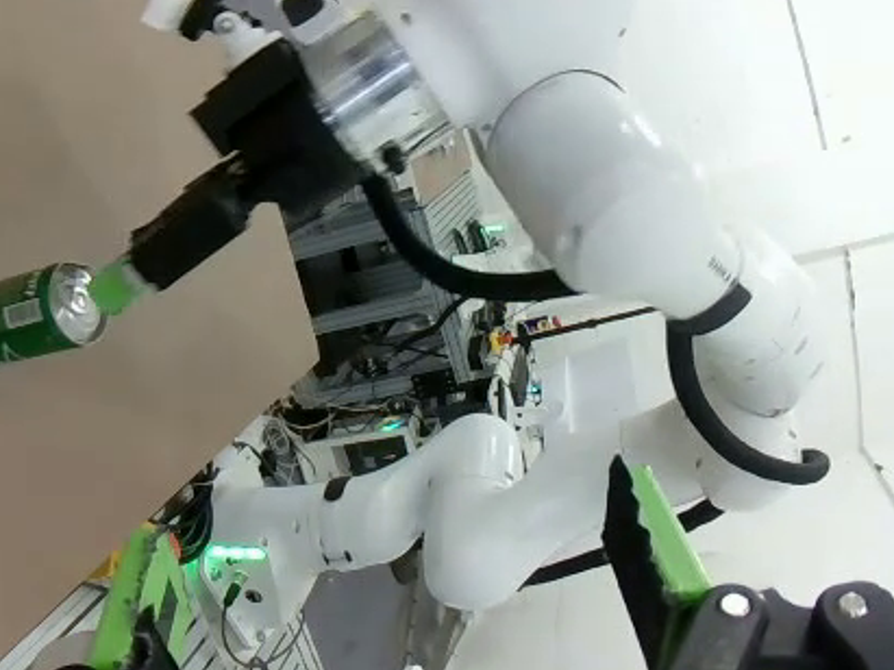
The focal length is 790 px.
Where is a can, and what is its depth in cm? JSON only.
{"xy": [5, 325], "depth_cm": 44.8}
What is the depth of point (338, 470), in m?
3.094
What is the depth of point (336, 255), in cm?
306.0
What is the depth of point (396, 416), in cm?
296.3
